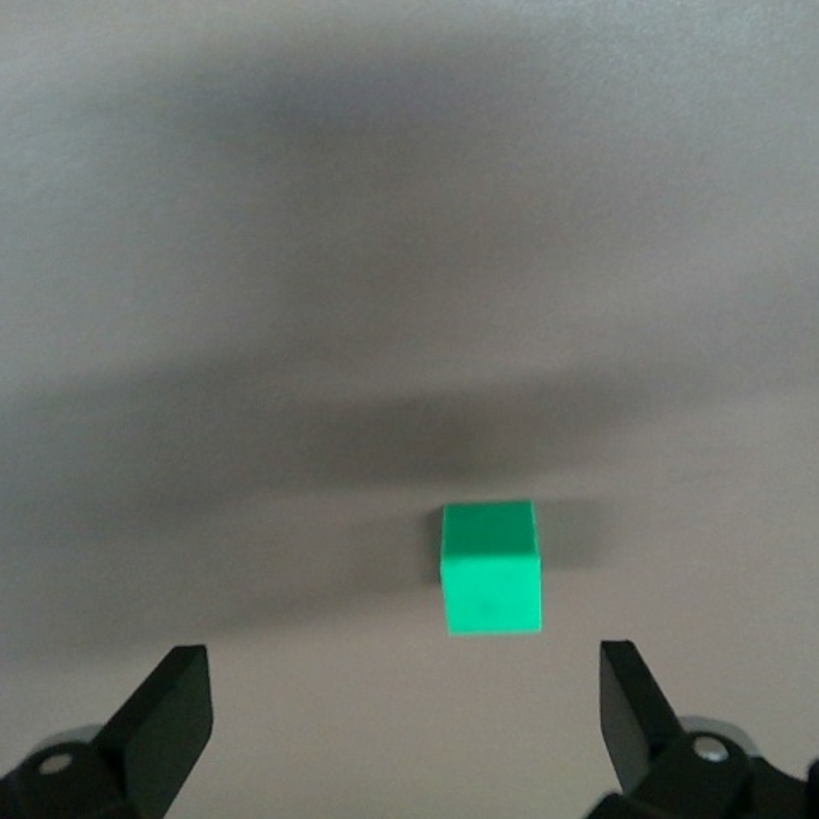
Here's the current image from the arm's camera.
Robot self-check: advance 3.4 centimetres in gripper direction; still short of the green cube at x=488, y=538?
Yes
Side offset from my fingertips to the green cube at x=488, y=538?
2.6 centimetres to the right
